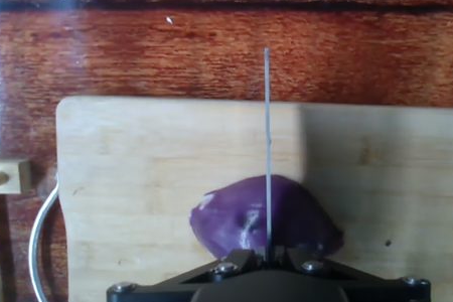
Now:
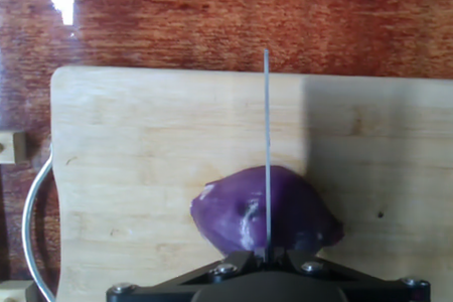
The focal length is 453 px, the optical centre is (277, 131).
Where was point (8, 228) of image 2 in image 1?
[14, 255]
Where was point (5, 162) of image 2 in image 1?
[11, 192]
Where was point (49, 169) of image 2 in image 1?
[56, 198]
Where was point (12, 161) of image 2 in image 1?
[18, 191]
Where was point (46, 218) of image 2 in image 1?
[53, 246]
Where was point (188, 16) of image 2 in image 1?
[195, 44]
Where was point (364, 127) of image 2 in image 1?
[372, 157]
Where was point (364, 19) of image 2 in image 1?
[372, 47]
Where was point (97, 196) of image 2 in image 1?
[104, 226]
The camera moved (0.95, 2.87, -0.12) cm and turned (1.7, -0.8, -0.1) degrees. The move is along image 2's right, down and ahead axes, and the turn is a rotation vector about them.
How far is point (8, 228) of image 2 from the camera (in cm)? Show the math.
Same point in image 1: (14, 255)
Lens distortion: small
Corrected for the turn = (14, 255) rotated by (-1.7, 0.8, 0.1) degrees = (20, 268)
Disparity in y = 268 - 228 = 40 px
Pixels from centre = 268 - 131 = 137 px
Depth = (focal length * move down - pixels from centre * move ahead) / disparity = (453 * 2.87 - 137 * (-0.12)) / 40 = (1300.11 - (-16.44)) / 40 = 1316.55 / 40 = 32.9 cm
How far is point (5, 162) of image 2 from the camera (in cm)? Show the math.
Same point in image 1: (11, 192)
Lens distortion: small
Corrected for the turn = (11, 192) rotated by (-1.7, 0.8, 0.1) degrees = (18, 205)
Disparity in y = 205 - 162 = 43 px
Pixels from centre = 205 - 131 = 74 px
Depth = (focal length * move down - pixels from centre * move ahead) / disparity = (453 * 2.87 - 74 * (-0.12)) / 43 = (1300.11 - (-8.88)) / 43 = 1308.99 / 43 = 30.4 cm
